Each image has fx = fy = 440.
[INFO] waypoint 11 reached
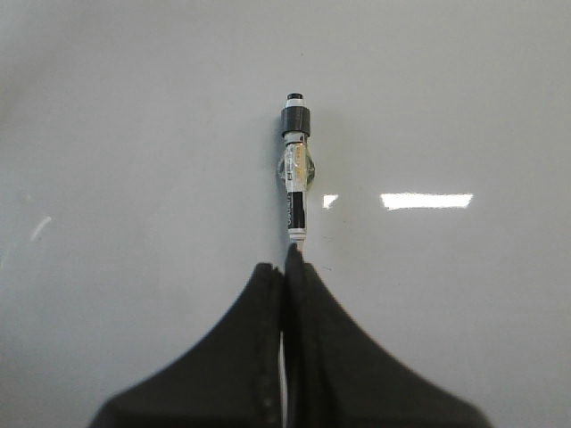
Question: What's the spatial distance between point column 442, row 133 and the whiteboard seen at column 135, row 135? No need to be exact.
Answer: 26 centimeters

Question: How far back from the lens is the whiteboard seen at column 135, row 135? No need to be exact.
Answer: 37 centimeters

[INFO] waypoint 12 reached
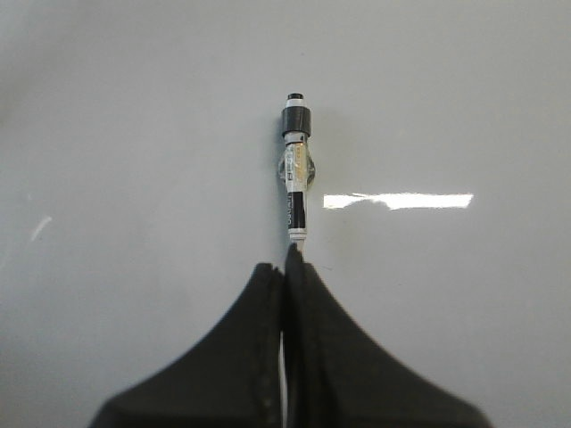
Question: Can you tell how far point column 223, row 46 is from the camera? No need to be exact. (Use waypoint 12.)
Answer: 38 centimeters

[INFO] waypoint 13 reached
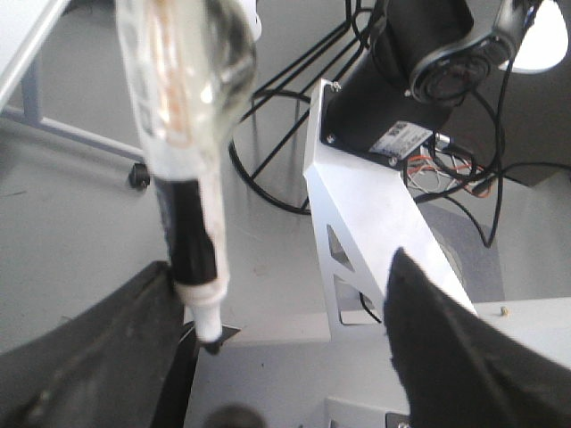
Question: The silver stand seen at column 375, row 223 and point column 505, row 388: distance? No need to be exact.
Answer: 38 centimeters

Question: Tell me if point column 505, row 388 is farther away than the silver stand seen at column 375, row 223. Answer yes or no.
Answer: no

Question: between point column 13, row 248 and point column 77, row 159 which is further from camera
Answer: point column 77, row 159

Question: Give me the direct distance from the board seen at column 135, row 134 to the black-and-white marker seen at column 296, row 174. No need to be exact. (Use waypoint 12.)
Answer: 14 centimeters

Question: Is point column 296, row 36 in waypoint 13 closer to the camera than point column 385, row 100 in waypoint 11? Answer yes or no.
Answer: no

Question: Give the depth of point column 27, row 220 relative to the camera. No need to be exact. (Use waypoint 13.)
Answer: 102 centimeters

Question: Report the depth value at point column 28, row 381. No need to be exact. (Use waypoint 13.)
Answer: 6 centimeters

